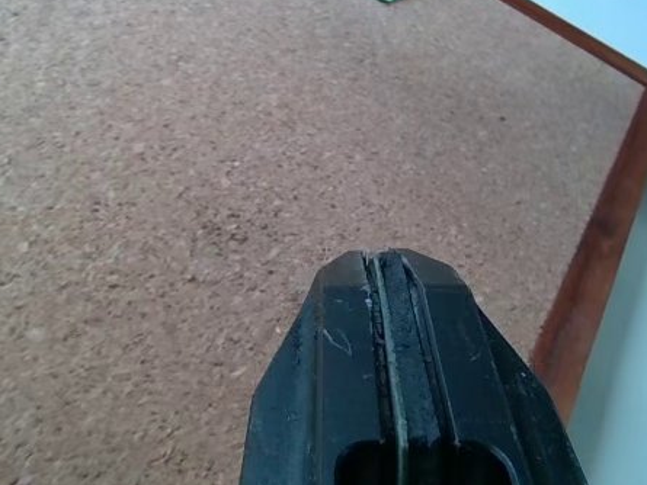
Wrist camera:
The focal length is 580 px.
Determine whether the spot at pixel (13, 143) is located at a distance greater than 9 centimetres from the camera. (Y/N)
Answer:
Y.
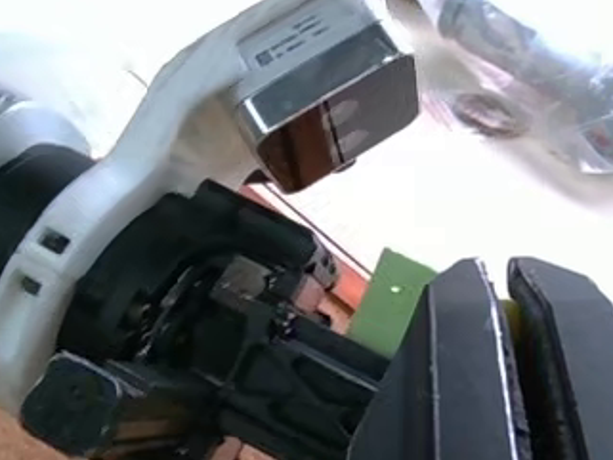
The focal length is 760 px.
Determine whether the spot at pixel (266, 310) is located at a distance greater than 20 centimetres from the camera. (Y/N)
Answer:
N.
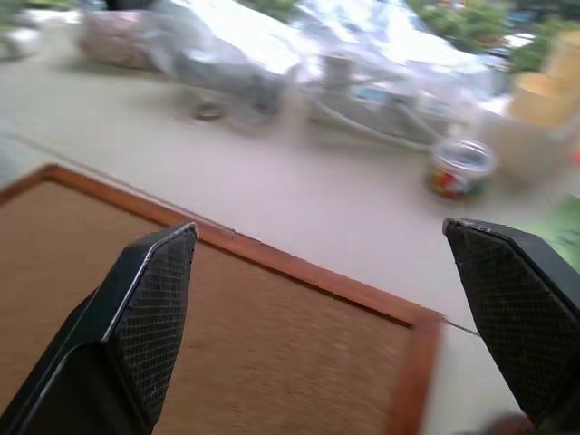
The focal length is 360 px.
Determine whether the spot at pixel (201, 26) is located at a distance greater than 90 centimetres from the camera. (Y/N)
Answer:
N.
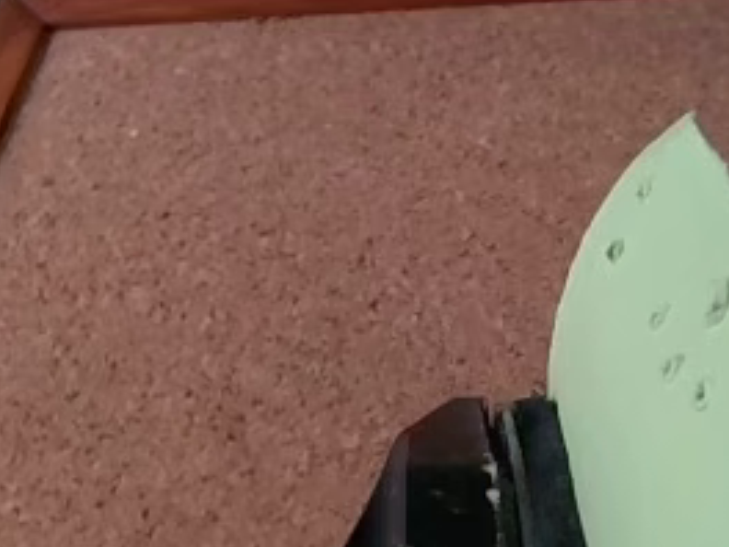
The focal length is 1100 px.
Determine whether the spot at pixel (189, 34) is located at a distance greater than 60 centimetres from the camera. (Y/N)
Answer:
N.
